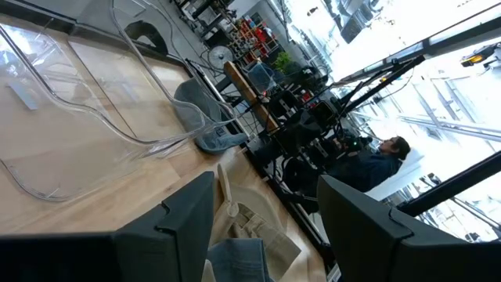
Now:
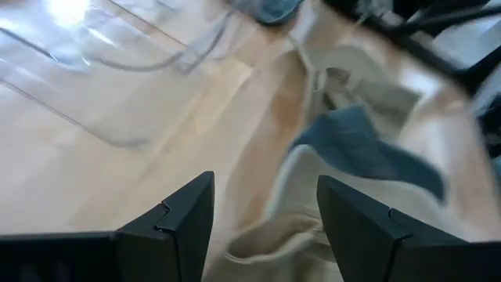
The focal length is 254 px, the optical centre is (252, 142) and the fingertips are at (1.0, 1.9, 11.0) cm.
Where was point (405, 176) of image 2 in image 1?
out of view
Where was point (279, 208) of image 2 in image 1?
out of view
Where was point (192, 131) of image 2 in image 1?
[107, 210]
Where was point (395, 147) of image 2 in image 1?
out of view
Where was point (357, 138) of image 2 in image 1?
[251, 269]
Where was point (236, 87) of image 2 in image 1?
[163, 187]
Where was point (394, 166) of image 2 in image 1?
out of view
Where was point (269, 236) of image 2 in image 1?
out of view
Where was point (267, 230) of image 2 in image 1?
out of view
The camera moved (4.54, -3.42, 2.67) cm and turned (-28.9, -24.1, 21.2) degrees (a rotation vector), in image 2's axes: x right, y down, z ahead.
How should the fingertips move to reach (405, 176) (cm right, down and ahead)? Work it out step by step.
Match in image 1: out of view, so can't triangulate
Depth by eye ≈ 29.8 cm
Right of the camera ≈ 18.2 cm
Down from the camera ≈ 4.0 cm
From the fingertips = (right, down, depth) - fingertips = (18.2, 4.0, 29.8) - (1.0, 1.9, 11.0) = (17.2, 2.1, 18.8) cm
Between the fingers? no
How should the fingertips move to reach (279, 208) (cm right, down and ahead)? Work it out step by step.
Match in image 1: out of view, so can't triangulate
Depth by eye ≈ 23.2 cm
Right of the camera = (x - centre x) · depth / focal length = (279 - 252) · 23.2 / 254 = 2.5 cm
Down from the camera = (y - centre y) · depth / focal length = (208 - 142) · 23.2 / 254 = 6.0 cm
From the fingertips = (right, down, depth) - fingertips = (2.5, 6.0, 23.2) - (1.0, 1.9, 11.0) = (1.5, 4.1, 12.2) cm
Between the fingers? no
